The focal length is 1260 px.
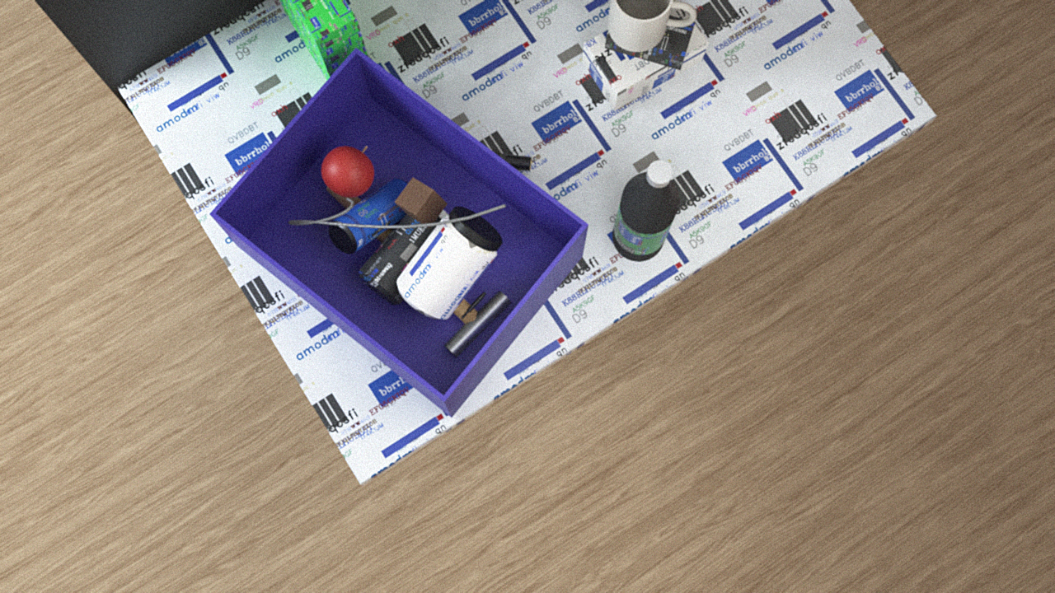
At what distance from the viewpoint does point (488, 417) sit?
259.5cm

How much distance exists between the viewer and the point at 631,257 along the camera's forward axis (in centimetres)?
180.8

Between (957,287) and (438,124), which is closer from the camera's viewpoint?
(438,124)

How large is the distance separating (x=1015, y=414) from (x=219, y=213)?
5.654 ft

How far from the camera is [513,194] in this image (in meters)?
1.775

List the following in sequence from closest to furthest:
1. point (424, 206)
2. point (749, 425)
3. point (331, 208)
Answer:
point (424, 206) < point (331, 208) < point (749, 425)

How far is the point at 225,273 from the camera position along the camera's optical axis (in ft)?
8.724

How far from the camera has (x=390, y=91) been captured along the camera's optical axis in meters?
1.759

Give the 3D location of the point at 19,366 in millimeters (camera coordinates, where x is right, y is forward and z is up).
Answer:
(-1052, 2615, -146)

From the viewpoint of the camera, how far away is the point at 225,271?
2.660m

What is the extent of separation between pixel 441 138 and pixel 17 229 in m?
1.311

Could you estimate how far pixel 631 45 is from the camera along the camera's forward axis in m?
1.746

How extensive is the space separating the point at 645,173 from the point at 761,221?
27.4 centimetres

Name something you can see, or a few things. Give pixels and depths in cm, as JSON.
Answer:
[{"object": "cube", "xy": [420, 202], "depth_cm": 171.8}, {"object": "can", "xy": [368, 214], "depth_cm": 174.6}]

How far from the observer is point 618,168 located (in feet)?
6.089

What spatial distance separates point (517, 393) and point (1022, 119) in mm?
1247

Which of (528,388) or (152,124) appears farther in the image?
(528,388)

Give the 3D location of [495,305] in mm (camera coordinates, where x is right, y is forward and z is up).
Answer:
(-45, 1781, -13)
